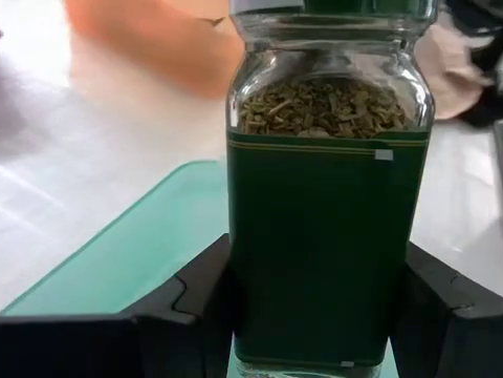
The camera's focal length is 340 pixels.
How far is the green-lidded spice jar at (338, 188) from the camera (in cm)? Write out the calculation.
Physical span ≈ 4.1 cm
Opposite edges: (228, 186), (418, 190)
Span in the image = √((418 - 228)² + (190 - 186)²) = 190 px
Distance = focal length × physical span / span in the image = 340 × 4.1 / 190 = 7.3 cm
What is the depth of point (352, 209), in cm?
7.3
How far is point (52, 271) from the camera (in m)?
0.174
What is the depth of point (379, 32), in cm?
6.5
